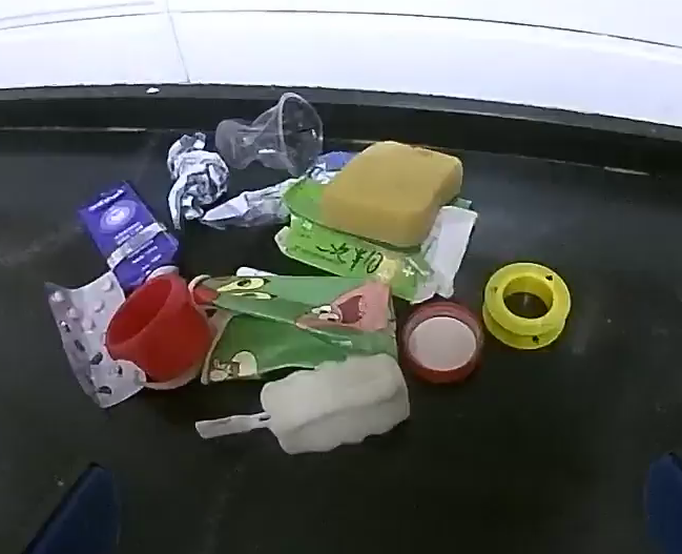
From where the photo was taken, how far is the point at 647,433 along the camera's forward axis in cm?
36.2

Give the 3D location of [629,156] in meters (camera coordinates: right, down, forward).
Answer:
(0.233, -0.099, 0.480)

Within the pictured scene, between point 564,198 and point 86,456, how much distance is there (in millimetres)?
398

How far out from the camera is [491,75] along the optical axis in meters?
0.474

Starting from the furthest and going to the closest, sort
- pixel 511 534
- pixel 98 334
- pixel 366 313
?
pixel 98 334 → pixel 366 313 → pixel 511 534

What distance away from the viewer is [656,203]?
0.471 metres

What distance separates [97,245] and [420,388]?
27.7 cm

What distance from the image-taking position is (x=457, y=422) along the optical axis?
1.258 ft

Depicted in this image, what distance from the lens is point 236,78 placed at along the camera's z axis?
535mm

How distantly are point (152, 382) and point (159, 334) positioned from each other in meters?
0.044

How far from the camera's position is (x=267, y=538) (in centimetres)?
35.1

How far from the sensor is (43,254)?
0.502m

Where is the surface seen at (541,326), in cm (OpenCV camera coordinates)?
(12.7, 3.1, 39.4)

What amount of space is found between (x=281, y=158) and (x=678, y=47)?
312 millimetres

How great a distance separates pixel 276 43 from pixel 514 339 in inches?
11.64

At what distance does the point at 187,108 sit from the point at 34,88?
186mm

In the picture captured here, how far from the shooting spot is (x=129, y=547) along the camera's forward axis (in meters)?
0.353

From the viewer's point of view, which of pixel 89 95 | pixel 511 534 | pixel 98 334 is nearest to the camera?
pixel 511 534

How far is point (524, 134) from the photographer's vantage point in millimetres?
492

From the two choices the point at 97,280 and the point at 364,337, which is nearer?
the point at 364,337

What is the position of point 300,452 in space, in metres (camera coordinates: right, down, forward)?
(-0.026, 0.106, 0.382)

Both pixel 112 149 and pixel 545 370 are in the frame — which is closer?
pixel 545 370
